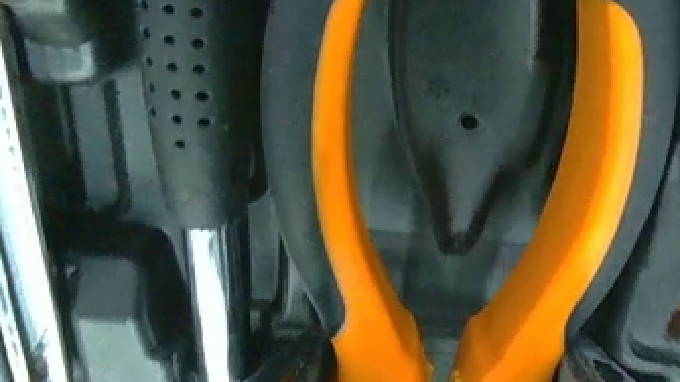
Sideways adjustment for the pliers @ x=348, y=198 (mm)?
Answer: 14 millimetres left.
